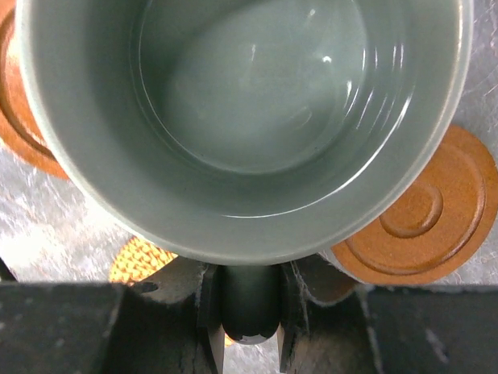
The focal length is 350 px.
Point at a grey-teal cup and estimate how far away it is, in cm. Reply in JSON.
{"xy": [243, 107], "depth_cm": 15.9}
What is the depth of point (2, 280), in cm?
22.3
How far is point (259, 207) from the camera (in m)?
0.108
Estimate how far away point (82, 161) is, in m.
0.081
